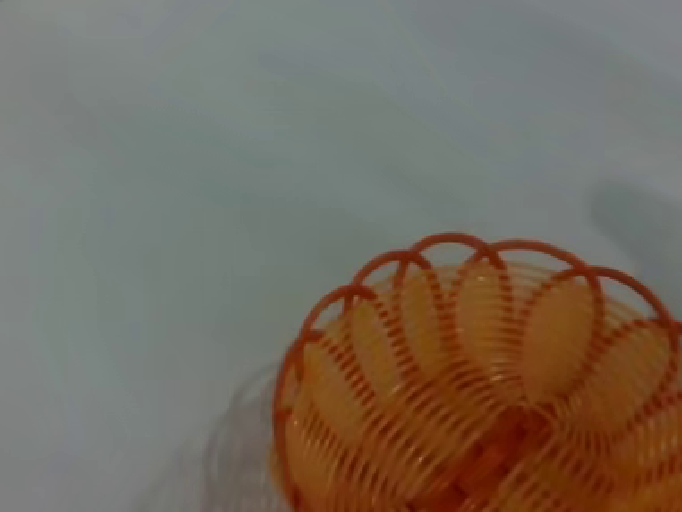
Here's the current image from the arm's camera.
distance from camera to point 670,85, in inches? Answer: Roughly 23.0 inches
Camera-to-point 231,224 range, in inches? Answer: Roughly 18.9 inches
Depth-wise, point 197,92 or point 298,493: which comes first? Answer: Point 298,493
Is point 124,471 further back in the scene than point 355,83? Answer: No
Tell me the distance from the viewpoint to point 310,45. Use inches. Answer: Roughly 22.7 inches
